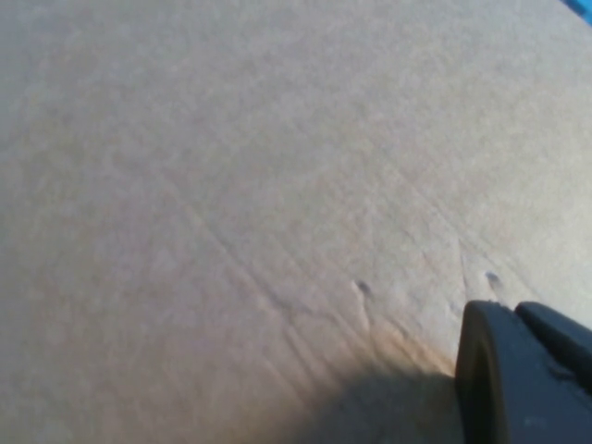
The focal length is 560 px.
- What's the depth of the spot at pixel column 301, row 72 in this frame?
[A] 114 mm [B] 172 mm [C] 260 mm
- B
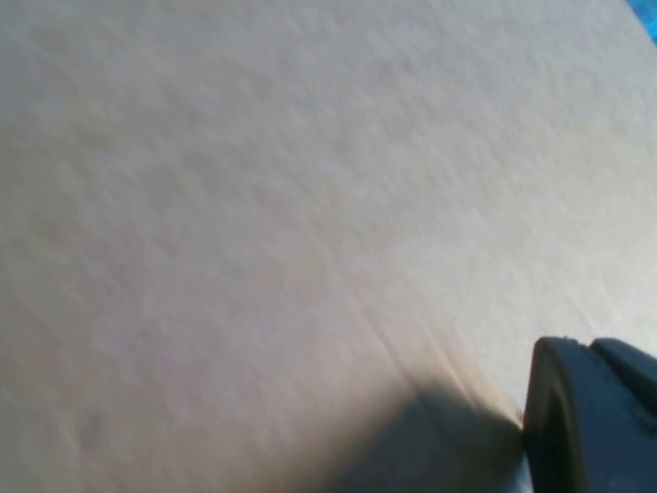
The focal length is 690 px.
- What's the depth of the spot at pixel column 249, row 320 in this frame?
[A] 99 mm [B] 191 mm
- A
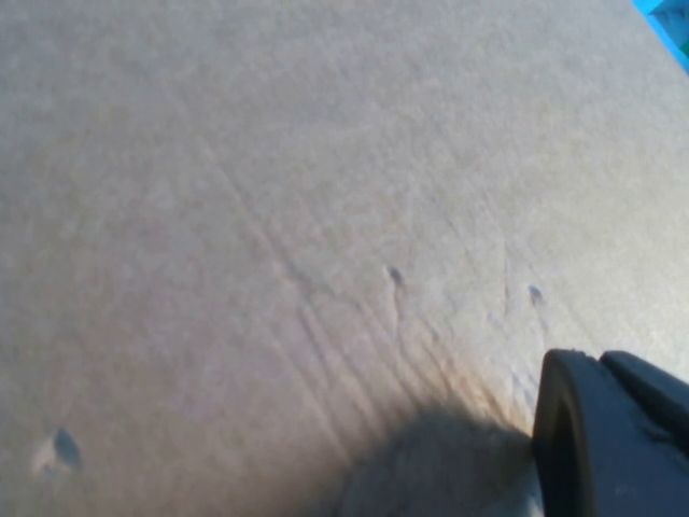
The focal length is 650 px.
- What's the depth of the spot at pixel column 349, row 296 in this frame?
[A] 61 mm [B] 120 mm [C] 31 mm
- B
